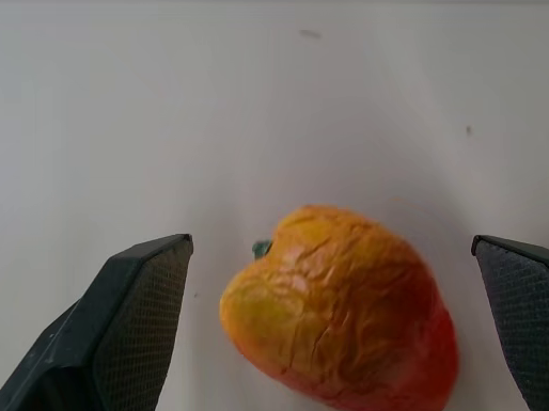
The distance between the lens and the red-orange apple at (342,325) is 9.5 cm.
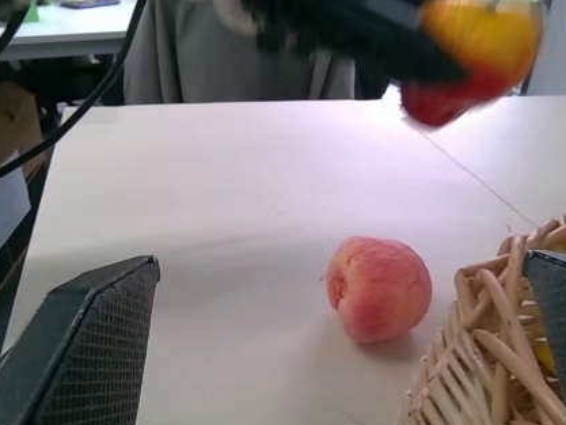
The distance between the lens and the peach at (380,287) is 27.9 cm.
